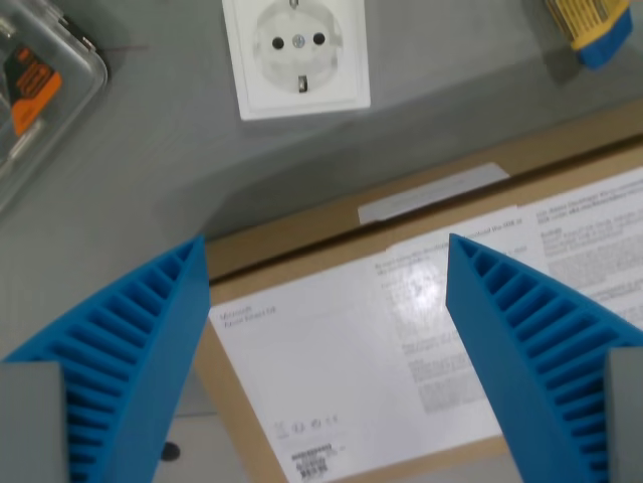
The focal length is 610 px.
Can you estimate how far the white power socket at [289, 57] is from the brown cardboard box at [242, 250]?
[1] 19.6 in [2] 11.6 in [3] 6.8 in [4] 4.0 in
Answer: [4] 4.0 in
